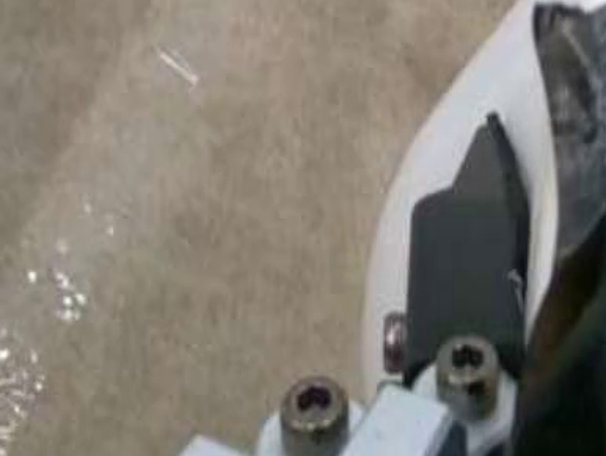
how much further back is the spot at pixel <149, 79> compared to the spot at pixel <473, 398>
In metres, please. 0.582 m
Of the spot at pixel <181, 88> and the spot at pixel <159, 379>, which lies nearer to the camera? the spot at pixel <159, 379>
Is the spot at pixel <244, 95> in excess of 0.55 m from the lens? yes
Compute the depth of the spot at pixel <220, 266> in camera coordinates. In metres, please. 0.609 m
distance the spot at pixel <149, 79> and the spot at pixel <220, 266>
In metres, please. 0.148 m
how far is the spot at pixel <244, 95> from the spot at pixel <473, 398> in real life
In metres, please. 0.610 m
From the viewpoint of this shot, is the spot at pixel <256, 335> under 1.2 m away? yes
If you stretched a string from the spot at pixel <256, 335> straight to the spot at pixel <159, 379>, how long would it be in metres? 0.073 m
